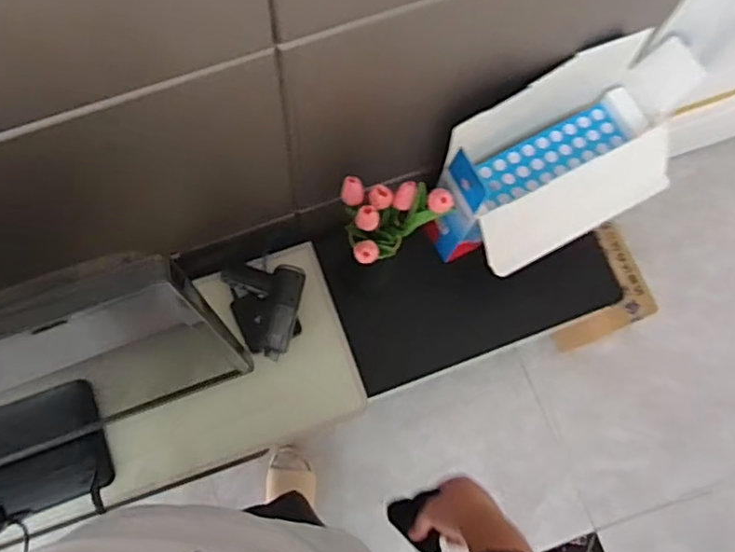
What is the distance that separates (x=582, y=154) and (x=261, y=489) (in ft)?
3.130

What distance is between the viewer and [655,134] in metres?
1.029

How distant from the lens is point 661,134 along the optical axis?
1.030 m

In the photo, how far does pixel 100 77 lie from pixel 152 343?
666 mm

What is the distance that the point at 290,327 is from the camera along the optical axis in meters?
1.008

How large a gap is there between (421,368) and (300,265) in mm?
317

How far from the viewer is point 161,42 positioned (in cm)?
74.4

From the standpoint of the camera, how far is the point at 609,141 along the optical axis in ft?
3.526

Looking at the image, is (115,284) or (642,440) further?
(642,440)

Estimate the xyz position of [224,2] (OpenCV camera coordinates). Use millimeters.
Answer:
(-176, -335, 760)

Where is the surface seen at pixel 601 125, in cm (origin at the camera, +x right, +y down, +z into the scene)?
(39.3, -25.3, 109.4)

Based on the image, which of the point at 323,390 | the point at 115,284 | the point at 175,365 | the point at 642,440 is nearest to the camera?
the point at 115,284

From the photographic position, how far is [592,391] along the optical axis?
155.6 centimetres

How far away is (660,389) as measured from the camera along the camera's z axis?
1.583 metres

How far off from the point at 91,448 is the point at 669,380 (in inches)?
52.85

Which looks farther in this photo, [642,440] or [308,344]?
[642,440]

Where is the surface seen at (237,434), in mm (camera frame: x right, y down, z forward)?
(-222, 270, 1026)

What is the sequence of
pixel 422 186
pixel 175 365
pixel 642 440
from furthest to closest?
pixel 642 440
pixel 175 365
pixel 422 186

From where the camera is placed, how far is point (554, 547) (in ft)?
4.590

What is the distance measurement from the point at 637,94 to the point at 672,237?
71.7 centimetres

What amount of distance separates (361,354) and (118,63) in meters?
0.657

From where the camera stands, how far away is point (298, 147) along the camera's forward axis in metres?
0.951

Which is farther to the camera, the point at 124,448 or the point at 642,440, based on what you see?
the point at 642,440
